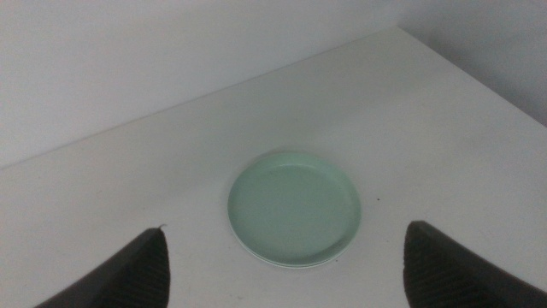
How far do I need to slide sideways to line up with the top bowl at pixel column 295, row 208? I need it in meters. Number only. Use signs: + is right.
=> +0.028
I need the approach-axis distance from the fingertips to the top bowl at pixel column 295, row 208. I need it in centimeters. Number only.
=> 39.3
